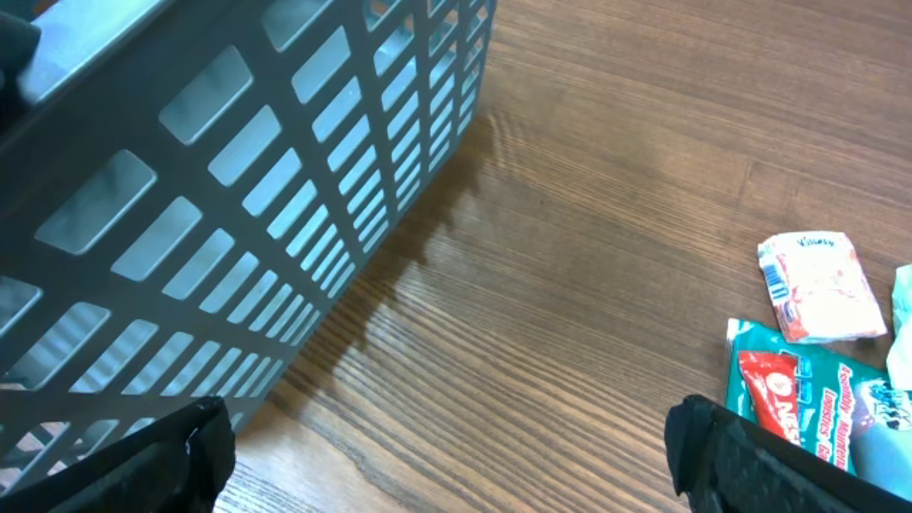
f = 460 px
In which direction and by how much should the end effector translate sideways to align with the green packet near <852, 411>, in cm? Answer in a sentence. The side offset from the fingertips to the green packet near <852, 411> works out to 25.1 centimetres right.
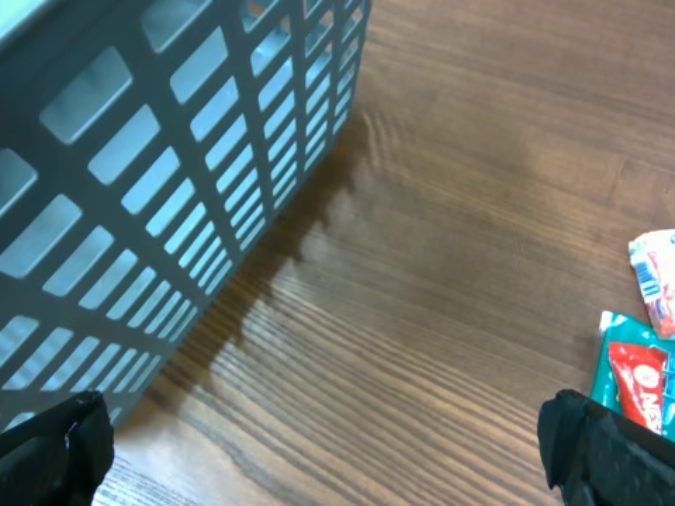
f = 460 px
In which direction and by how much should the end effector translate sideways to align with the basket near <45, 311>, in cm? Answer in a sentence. The side offset from the fingertips to the basket near <45, 311> works out to 9.8 centimetres left.
